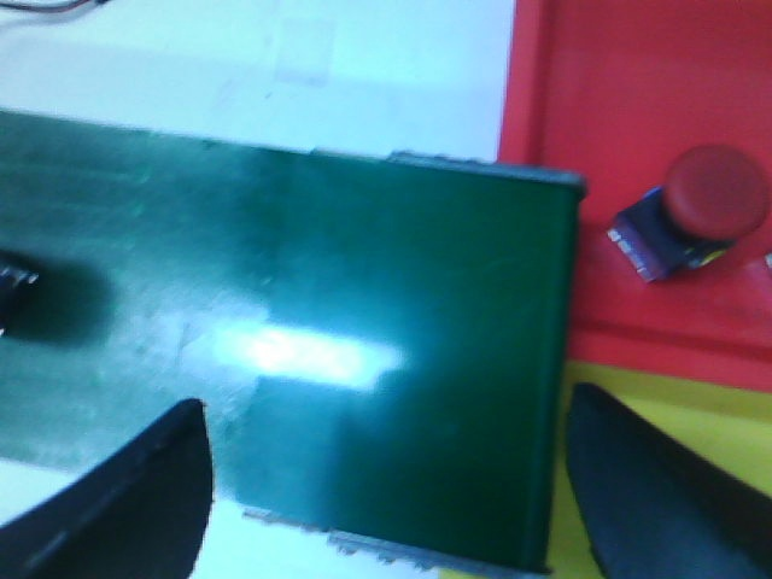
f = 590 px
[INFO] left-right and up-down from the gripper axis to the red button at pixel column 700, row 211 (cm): right: 11.4, up: 1.7
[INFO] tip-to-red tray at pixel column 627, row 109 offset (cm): right: 12.5, up: 4.4, forward: 21.7
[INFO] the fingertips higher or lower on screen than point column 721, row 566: higher
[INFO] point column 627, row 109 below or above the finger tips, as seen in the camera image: above
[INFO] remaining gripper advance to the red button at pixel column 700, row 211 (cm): 11.0
